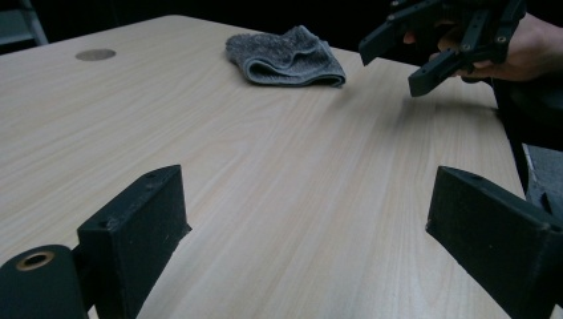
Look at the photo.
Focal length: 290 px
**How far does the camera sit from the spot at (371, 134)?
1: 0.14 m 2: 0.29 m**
2

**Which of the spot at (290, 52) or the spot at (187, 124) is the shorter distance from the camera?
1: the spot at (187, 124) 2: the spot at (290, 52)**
1

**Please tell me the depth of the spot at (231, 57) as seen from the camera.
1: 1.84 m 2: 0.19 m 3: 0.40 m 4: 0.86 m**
3

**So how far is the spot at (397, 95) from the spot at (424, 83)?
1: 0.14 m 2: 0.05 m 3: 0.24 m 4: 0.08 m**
1

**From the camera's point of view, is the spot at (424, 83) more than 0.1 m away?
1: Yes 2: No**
1

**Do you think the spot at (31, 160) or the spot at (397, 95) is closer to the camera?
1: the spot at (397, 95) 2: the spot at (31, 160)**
2

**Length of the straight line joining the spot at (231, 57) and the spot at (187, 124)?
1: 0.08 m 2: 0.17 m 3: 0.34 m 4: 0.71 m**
2

